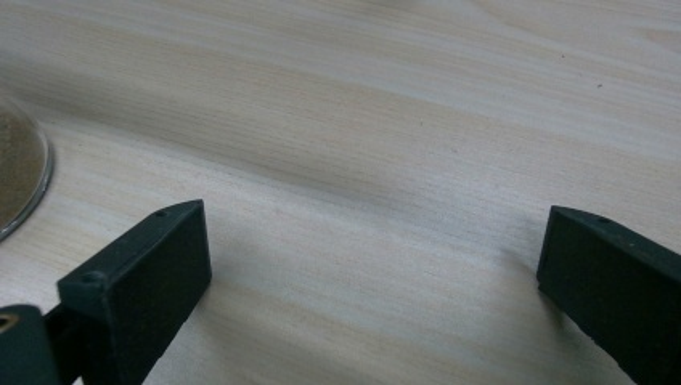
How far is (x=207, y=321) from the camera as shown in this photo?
93mm

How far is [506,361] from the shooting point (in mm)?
89

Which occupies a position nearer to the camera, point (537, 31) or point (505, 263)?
point (505, 263)

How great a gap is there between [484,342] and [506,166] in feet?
0.186

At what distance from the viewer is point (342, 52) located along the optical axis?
0.139m

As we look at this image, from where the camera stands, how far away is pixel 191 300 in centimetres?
7.6

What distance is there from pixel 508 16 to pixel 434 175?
0.089 metres

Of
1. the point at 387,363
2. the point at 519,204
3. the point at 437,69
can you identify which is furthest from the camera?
the point at 437,69

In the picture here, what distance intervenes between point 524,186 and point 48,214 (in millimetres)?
150

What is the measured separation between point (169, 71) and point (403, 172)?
9.8cm

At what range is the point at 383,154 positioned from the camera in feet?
0.385

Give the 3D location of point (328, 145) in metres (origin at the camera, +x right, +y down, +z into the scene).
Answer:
(-0.004, -0.016, 0.119)

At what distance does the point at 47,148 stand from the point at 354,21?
0.405ft

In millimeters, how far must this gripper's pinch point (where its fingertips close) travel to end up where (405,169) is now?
19

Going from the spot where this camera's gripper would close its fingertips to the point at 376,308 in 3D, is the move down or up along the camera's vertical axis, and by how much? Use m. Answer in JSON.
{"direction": "down", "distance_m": 0.025}

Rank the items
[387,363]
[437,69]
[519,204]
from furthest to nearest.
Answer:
[437,69] → [519,204] → [387,363]

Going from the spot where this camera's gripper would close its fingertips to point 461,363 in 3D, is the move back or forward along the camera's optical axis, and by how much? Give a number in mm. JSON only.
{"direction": "back", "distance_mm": 24}

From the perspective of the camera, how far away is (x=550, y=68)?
5.35 inches

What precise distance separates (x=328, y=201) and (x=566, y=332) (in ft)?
0.245

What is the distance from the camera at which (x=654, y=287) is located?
0.060 meters

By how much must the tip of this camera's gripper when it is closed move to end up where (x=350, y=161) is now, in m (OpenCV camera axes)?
(-0.005, -0.017, 0.004)

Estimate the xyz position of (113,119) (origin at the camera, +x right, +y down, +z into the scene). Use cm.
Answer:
(-8.1, -2.6, 12.4)

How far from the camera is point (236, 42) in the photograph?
0.142m

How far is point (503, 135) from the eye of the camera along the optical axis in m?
0.121

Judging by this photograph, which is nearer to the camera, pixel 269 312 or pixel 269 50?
pixel 269 312

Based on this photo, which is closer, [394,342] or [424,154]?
[394,342]

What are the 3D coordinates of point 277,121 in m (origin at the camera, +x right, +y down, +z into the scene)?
(-0.022, -0.025, 0.124)
